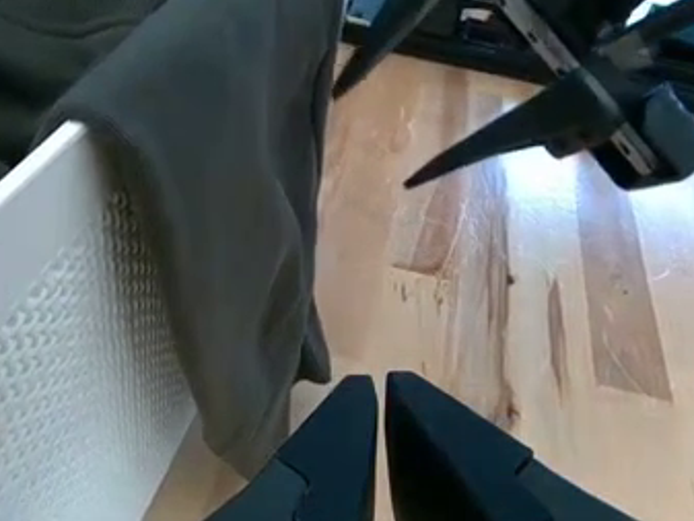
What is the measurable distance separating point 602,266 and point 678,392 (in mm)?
106

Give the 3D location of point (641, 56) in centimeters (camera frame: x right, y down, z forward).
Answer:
(27.8, -19.3, 65.9)

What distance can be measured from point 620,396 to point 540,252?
0.122 m

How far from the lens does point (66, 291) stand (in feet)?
0.416

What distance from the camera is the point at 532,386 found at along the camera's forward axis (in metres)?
0.377

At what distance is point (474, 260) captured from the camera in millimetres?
450

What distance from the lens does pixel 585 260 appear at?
1.534 feet

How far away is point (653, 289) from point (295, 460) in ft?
1.429

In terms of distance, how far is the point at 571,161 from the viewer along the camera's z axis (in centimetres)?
56.4

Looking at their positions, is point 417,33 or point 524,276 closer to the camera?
point 524,276

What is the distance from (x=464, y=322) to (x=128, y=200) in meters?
0.296

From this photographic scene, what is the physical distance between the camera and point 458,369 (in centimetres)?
37.8

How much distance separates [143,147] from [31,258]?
29 millimetres

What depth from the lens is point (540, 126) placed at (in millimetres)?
281

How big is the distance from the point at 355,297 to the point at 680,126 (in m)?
0.200

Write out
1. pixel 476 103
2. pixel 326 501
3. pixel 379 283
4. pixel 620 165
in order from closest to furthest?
pixel 326 501 → pixel 620 165 → pixel 379 283 → pixel 476 103

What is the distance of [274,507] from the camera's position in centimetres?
6.3

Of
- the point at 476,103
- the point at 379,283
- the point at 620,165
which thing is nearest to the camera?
the point at 620,165

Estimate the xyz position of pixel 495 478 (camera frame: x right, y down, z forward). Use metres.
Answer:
(0.015, 0.023, 0.069)

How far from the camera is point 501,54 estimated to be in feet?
2.171

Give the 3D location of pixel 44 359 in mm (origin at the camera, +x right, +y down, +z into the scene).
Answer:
(-60, 20, 128)

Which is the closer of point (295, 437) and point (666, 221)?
point (295, 437)

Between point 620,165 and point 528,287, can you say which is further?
point 528,287
